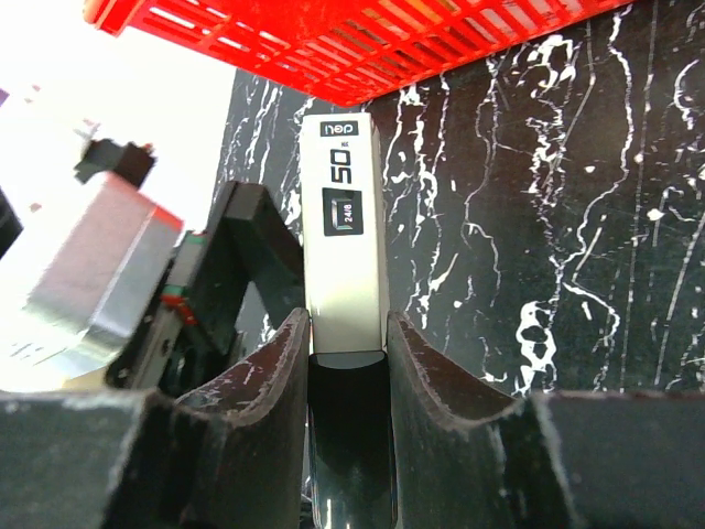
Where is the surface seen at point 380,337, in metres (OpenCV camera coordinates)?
(0.008, 0.022, 0.138)

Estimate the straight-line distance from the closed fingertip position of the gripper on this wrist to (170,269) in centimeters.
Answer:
7.0

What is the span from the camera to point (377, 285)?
0.454 ft

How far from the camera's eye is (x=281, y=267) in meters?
0.193

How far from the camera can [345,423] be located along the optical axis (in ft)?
0.425

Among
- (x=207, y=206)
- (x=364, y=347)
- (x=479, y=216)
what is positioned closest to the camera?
(x=364, y=347)

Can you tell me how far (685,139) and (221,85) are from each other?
26.48 inches

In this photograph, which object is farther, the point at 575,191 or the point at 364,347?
the point at 575,191

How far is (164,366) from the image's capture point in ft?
0.537

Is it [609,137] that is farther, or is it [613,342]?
[609,137]

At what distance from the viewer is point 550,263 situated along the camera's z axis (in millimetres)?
278

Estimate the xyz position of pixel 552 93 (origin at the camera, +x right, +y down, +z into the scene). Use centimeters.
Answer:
(13.6, -12.2, 29.7)

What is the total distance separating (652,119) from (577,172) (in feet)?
0.156

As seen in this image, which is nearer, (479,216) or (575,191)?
(575,191)

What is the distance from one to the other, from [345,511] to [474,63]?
343 millimetres

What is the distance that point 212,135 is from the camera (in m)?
0.708

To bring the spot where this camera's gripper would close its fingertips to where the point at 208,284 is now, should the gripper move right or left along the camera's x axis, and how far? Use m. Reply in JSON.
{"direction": "left", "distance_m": 0.056}

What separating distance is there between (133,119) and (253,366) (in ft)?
2.180

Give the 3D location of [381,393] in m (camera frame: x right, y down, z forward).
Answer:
(0.007, 0.037, 0.130)

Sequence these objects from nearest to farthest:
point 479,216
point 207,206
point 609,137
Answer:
point 609,137, point 479,216, point 207,206

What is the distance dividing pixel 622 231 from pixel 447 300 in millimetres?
126

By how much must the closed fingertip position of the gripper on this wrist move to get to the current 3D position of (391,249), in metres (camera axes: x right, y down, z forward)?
(0.032, -0.037, 0.234)

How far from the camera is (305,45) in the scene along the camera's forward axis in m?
0.335

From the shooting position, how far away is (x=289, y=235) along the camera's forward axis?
0.654 feet

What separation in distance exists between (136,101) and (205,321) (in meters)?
0.601

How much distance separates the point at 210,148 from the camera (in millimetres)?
706

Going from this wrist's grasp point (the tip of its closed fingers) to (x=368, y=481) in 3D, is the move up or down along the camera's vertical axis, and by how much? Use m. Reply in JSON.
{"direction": "down", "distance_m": 0.044}
